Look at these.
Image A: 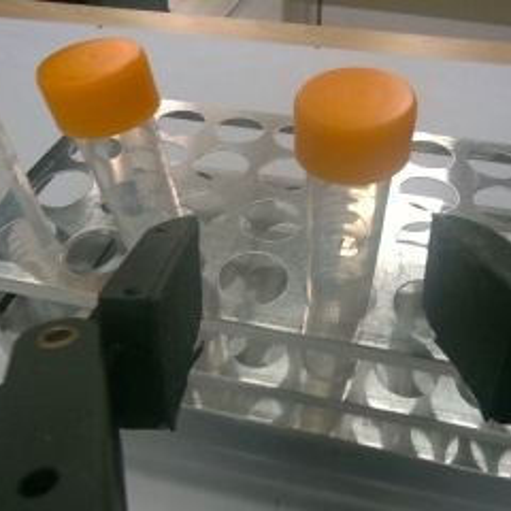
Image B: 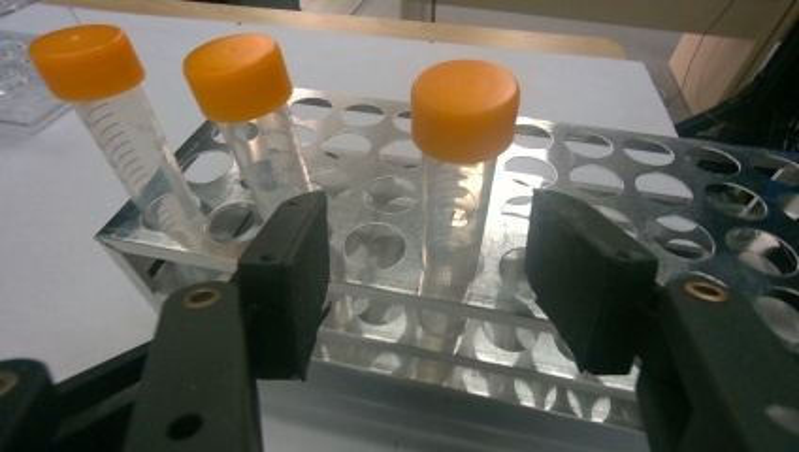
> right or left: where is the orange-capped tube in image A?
Left.
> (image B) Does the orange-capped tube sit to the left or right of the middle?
Left.
